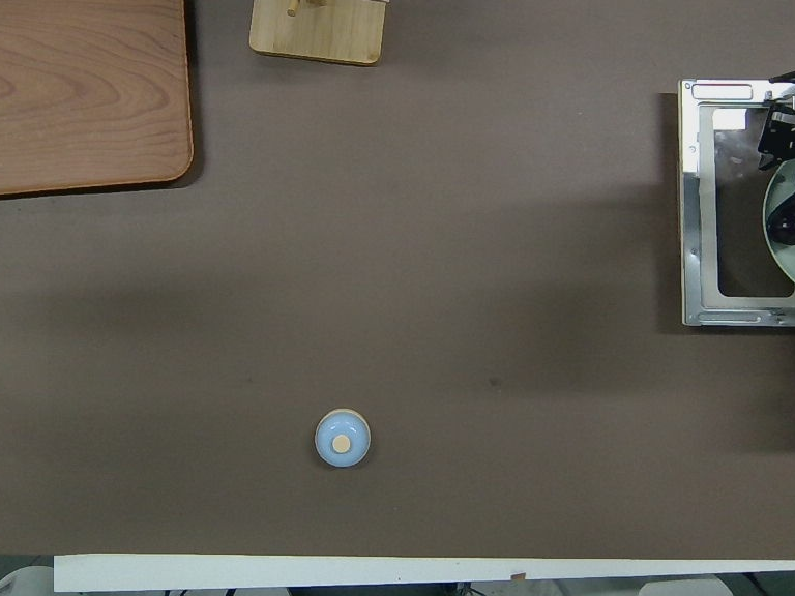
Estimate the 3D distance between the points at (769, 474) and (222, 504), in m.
0.644
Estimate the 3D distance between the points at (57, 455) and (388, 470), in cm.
38.5
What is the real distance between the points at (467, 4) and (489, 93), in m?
0.115
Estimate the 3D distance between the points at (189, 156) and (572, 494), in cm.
60.4
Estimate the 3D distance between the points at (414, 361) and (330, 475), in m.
0.164
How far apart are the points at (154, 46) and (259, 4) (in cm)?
13.8
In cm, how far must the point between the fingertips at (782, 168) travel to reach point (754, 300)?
15.7
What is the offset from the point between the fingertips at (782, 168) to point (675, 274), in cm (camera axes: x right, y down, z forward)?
-8.5, 12.1, 7.2
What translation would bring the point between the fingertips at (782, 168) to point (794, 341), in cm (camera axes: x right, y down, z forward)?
5.9, 20.2, 7.6
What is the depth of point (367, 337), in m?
0.842
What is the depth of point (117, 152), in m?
0.849
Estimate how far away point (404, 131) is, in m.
0.862
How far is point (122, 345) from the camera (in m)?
0.839
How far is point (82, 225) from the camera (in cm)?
84.8
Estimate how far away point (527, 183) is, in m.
0.854
